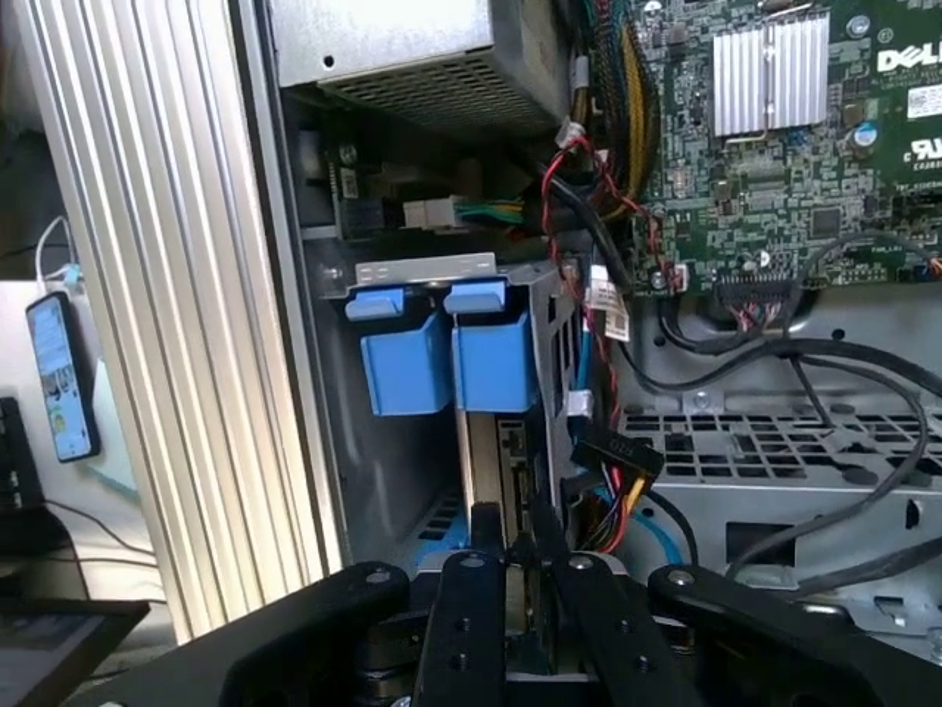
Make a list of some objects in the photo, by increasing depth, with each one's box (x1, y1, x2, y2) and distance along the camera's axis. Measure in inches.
blue plastic drive caddy: [346, 289, 453, 417], 7.2 in
black cable: [786, 538, 942, 599], 7.8 in
black cable: [646, 489, 699, 566], 8.4 in
black cable: [509, 147, 633, 293], 8.4 in
silver heat sink: [714, 13, 830, 137], 9.7 in
black cable: [782, 231, 936, 337], 10.3 in
black cable: [618, 339, 942, 396], 10.4 in
green circuit board: [634, 0, 942, 293], 10.5 in
black cable: [656, 298, 762, 356], 11.4 in
black monitor: [0, 599, 150, 707], 19.1 in
smartphone: [26, 292, 100, 462], 22.2 in

